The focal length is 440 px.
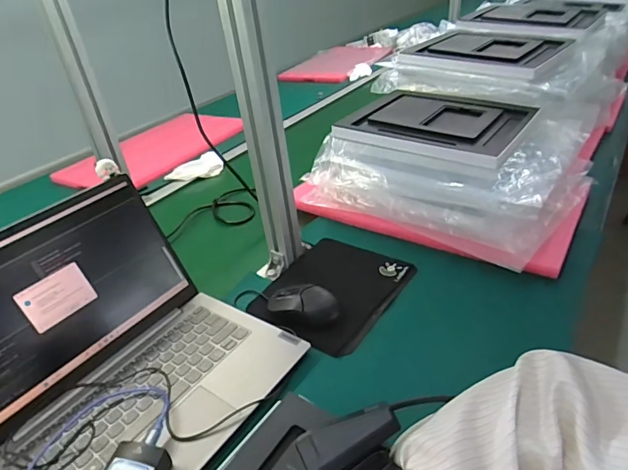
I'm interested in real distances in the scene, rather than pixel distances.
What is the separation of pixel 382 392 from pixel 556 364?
0.261m

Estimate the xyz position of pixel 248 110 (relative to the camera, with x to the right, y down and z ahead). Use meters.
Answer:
(-0.087, -0.166, 0.587)

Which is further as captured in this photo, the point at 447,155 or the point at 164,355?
the point at 447,155

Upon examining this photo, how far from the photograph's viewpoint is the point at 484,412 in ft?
0.924

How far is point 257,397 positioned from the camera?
50.2 cm

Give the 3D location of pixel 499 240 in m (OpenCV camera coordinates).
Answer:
(0.273, 0.008, 0.649)

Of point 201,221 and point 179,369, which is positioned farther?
point 201,221

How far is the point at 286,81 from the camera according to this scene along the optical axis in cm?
181.5

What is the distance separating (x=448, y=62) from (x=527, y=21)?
331 millimetres

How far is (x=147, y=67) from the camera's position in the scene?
1615 millimetres

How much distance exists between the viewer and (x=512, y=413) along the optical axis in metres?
0.273

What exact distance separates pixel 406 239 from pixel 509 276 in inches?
6.99

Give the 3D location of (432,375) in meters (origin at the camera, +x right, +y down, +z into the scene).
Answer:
(0.142, 0.169, 0.529)

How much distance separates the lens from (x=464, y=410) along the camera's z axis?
11.33 inches

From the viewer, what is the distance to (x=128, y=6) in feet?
4.981

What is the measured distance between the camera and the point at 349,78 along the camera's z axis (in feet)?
5.547

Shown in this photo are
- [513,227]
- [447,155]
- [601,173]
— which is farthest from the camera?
[601,173]

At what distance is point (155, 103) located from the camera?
5.451 ft

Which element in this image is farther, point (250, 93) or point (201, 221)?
point (201, 221)

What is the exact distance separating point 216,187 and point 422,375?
67.2cm

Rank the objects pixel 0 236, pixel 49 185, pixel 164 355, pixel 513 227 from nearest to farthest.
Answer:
pixel 0 236 → pixel 164 355 → pixel 513 227 → pixel 49 185

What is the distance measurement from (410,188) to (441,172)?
0.178 ft

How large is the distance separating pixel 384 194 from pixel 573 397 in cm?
51.7
